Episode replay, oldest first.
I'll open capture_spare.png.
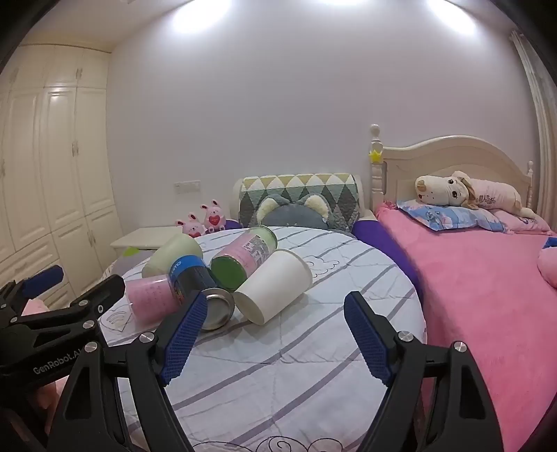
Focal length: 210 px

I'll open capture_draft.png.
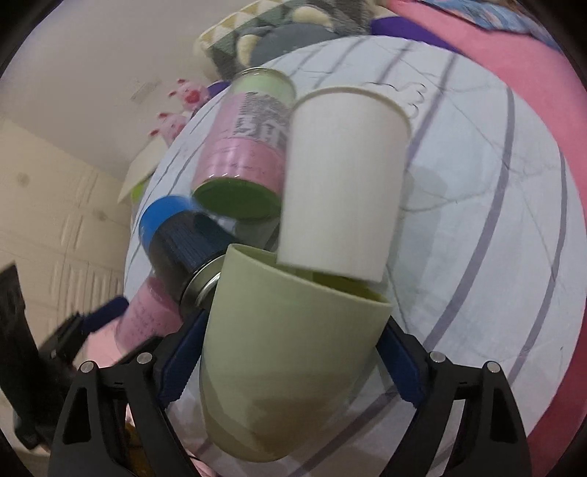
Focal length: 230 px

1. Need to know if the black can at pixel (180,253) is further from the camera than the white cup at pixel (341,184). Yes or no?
Yes.
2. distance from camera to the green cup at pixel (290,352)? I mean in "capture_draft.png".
Close to 7.3 centimetres.
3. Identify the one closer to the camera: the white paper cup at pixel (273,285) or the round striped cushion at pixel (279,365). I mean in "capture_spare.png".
The round striped cushion is closer to the camera.
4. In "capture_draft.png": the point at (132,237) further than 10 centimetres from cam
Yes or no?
Yes.
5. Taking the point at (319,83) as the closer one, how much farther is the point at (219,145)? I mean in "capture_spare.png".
Close to 27.8 centimetres.
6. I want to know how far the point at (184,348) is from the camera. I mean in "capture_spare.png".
The depth is 8.1 centimetres.
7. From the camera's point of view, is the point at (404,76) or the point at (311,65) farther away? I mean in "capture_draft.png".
Looks like the point at (311,65).
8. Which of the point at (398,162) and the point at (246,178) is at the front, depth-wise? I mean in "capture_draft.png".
That's the point at (398,162).
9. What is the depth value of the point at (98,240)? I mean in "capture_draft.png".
Roughly 132.1 centimetres.
